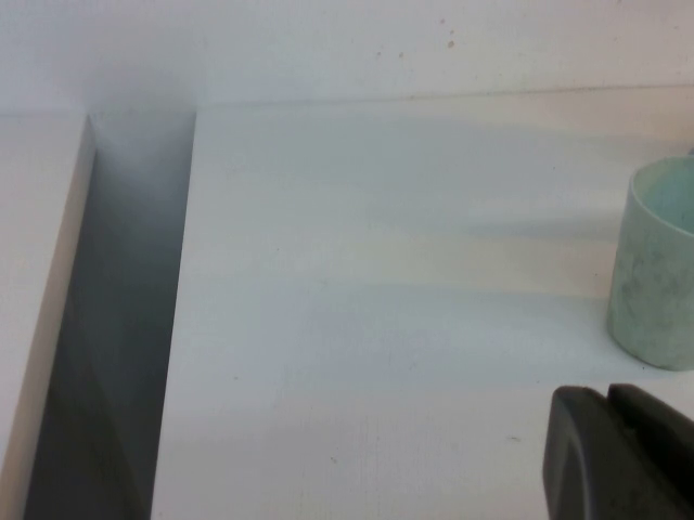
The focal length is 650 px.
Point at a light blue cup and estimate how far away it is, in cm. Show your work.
Location: (652, 298)
Endpoints: (650, 165), (650, 363)
Apparent span = 363 − 165 = 198 px
Physical span ≈ 9.9 cm
Depth = focal length × physical span / apparent span = 650 × 9.9 / 198 = 32.5 cm
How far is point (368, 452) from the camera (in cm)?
30.6
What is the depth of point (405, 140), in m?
0.556
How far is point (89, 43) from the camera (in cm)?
57.9
